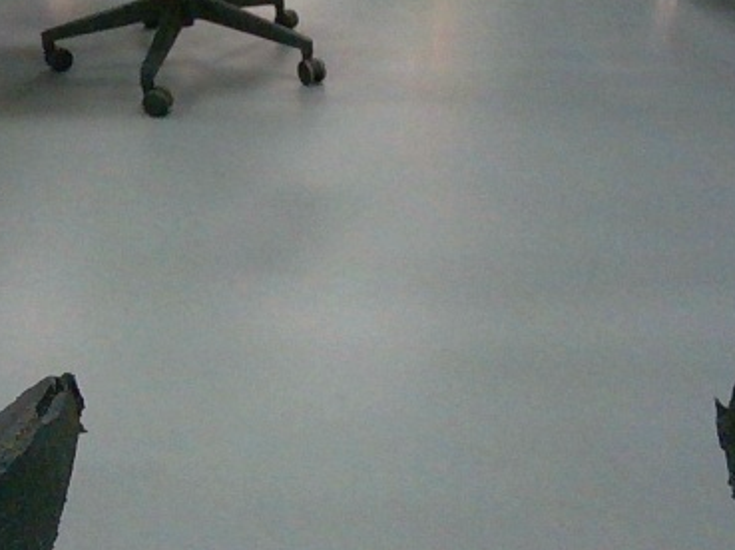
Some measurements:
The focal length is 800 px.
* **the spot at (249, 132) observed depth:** 151.7 cm.
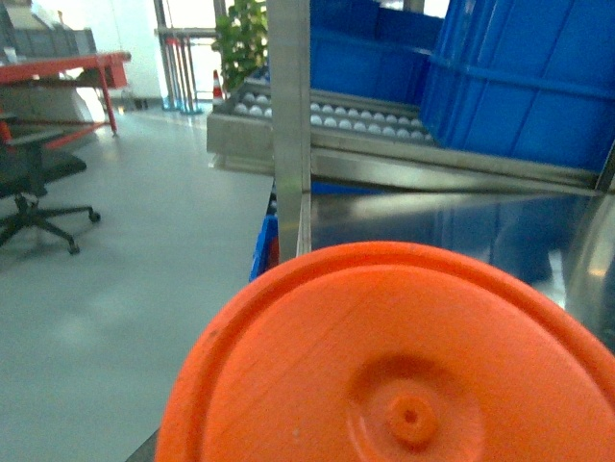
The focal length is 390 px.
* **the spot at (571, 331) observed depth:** 8.2 cm.
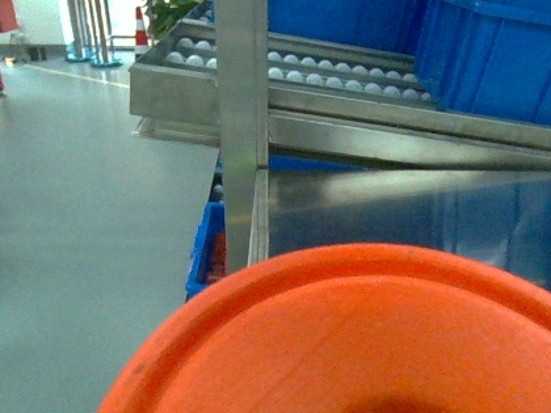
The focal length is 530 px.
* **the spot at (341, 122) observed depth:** 74.9 cm.
